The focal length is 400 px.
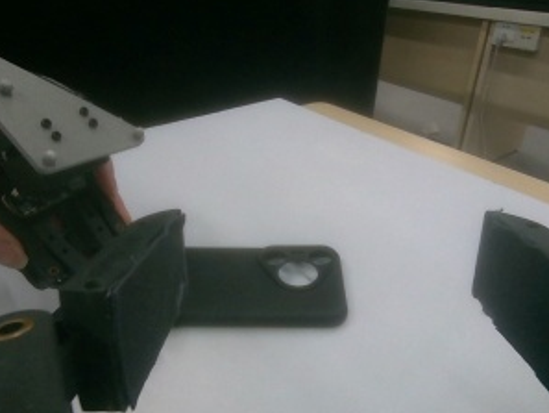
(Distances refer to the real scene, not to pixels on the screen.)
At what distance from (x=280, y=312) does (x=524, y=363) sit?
15.3cm

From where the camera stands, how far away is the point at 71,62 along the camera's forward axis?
1.087 meters

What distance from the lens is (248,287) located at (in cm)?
28.8

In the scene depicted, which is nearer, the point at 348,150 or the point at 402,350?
the point at 402,350

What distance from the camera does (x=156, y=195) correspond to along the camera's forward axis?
42.0 cm

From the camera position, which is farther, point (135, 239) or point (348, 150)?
point (348, 150)

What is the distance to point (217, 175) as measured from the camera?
0.460 meters

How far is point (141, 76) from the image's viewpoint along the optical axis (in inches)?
48.68

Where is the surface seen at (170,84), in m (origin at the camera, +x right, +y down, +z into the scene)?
(-0.333, -0.395, 1.315)

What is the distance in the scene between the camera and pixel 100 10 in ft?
3.558

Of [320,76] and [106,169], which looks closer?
[106,169]

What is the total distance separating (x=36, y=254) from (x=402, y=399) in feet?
0.705

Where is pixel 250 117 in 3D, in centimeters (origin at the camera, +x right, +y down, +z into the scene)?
(-3.6, -13.6, 62.0)

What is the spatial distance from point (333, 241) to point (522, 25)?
1538 millimetres

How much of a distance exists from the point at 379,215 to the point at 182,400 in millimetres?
242

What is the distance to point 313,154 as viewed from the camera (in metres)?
0.504

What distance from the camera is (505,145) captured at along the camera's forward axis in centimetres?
195.0

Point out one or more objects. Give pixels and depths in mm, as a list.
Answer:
- case (263, 297): 280 mm
